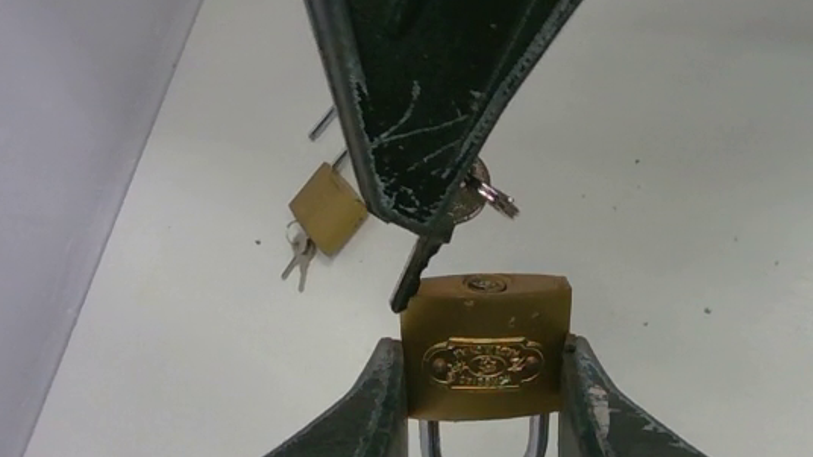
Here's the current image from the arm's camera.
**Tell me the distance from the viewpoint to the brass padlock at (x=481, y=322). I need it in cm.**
13.8 cm

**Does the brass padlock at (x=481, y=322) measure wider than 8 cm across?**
Nope

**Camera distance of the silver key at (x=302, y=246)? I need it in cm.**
55.2 cm

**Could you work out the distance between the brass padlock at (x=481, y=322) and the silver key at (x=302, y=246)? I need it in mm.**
445 mm

